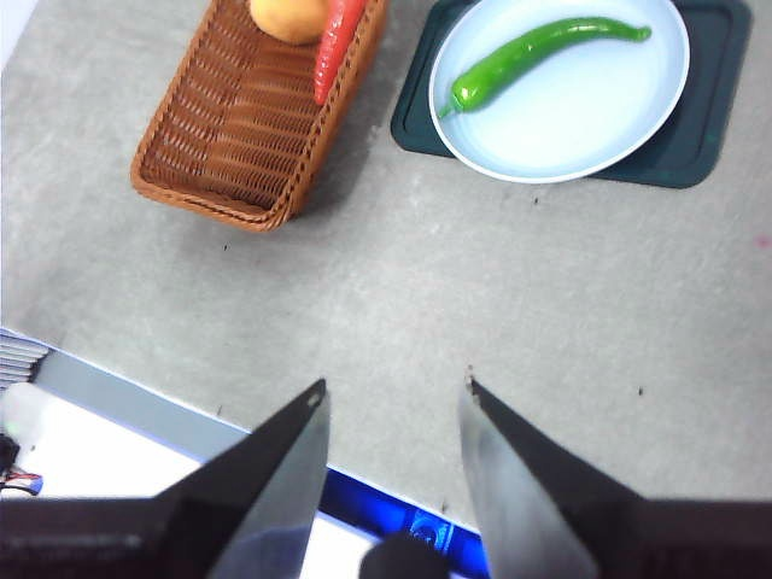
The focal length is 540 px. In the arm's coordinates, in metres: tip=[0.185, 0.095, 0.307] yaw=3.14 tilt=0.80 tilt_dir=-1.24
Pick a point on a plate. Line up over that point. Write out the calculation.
Plate: pixel (604, 122)
Going straight down, the gripper lands at: (526, 475)
Offset right in the image ≈ 0.084 m
Offset up in the image ≈ 0.263 m
Image right, in the arm's axes = (cos(yaw), sin(yaw)) = (cos(3.14), sin(3.14)) = (-1.000, 0.002)
Image up, in the arm's axes = (-sin(yaw), cos(yaw)) = (-0.002, -1.000)
Move = offset right · image right + offset up · image up = 0.084 · (-1.000, 0.002) + 0.263 · (-0.002, -1.000) = (-0.085, -0.263) m
Target = tip + move = (0.185, 0.095) + (-0.085, -0.263) = (0.100, -0.168) m
Distance to move = √((-0.085)² + (-0.263)²) = 0.276 m
Already lined up (within 0.02 m)? 0.276 ≥ 0.02, so no
